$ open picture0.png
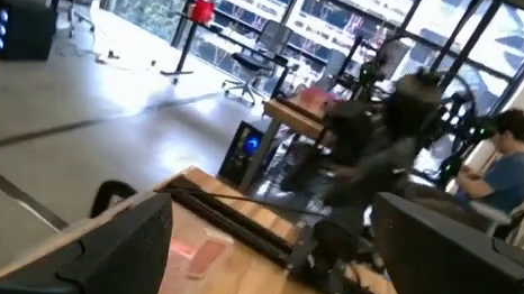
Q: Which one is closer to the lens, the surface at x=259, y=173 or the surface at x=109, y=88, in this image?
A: the surface at x=259, y=173
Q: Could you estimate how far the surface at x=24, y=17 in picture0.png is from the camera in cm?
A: 311 centimeters
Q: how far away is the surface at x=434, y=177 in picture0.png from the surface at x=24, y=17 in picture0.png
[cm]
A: 352 centimeters
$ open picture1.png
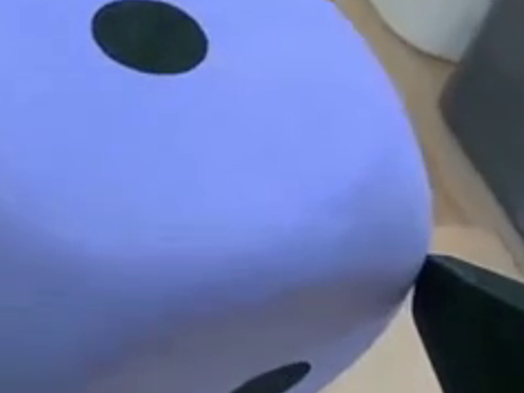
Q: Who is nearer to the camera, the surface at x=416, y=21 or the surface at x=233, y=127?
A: the surface at x=233, y=127
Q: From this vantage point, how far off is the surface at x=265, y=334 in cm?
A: 10 centimeters
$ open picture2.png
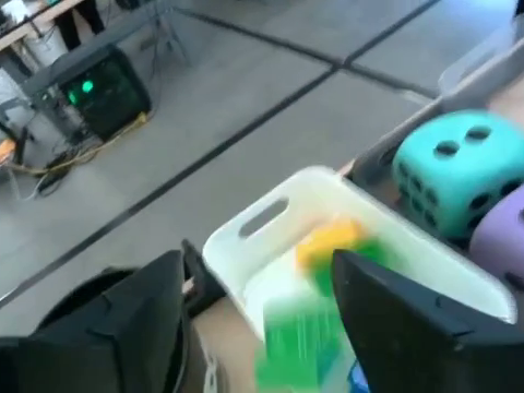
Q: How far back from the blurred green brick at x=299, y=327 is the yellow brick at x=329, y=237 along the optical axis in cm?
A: 5 centimeters
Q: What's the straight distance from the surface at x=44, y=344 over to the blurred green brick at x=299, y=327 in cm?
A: 26 centimeters
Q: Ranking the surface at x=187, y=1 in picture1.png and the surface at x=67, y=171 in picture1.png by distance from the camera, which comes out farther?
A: the surface at x=187, y=1 in picture1.png
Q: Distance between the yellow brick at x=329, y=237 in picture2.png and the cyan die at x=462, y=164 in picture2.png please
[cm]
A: 12 centimeters
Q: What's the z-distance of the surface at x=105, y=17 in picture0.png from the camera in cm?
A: 522 centimeters
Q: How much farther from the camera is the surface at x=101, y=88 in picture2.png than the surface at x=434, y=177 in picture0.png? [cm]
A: 47 centimeters
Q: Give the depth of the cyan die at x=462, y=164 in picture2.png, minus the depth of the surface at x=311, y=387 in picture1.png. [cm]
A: 15 centimeters
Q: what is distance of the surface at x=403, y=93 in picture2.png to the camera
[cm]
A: 188 centimeters
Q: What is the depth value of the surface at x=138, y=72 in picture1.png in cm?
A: 9 centimeters
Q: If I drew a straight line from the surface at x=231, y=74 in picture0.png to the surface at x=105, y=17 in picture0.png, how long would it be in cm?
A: 207 centimeters
